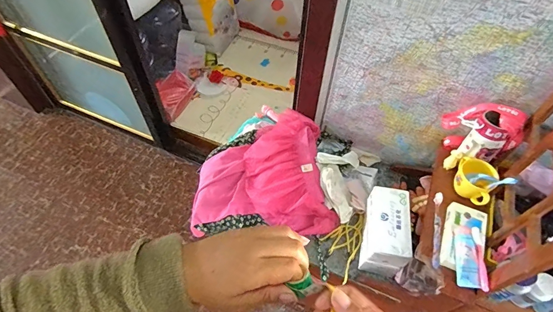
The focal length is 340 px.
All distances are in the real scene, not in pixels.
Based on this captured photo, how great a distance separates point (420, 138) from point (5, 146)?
7.316 feet

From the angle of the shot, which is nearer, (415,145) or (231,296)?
(231,296)

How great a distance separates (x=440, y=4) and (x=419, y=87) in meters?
0.224

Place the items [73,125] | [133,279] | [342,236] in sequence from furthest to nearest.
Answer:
[73,125] → [342,236] → [133,279]

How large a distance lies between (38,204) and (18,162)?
341 millimetres

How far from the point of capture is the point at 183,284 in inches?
12.92

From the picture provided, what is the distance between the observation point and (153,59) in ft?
6.010

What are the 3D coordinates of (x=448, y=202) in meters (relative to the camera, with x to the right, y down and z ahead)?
(0.424, 0.114, 0.831)

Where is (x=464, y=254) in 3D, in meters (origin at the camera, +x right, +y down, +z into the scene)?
(0.399, 0.209, 0.715)

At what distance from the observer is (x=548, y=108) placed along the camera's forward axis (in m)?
0.731

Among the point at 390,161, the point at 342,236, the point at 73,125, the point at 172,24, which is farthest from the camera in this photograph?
the point at 73,125

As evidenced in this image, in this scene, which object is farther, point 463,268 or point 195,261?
point 463,268

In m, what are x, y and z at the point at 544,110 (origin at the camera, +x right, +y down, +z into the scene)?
(0.587, -0.100, 0.738)

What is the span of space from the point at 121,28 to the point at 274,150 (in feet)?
2.859

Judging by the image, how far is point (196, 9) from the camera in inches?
75.85

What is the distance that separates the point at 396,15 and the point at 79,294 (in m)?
0.760

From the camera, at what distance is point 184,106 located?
1.919 meters

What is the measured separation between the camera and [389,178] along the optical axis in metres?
1.090

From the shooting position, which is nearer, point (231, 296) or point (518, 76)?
point (231, 296)

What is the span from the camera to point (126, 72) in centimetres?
151.9

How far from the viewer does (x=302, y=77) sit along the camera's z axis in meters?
1.018

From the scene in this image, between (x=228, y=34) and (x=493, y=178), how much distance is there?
6.129 ft

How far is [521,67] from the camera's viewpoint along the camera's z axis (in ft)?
2.373
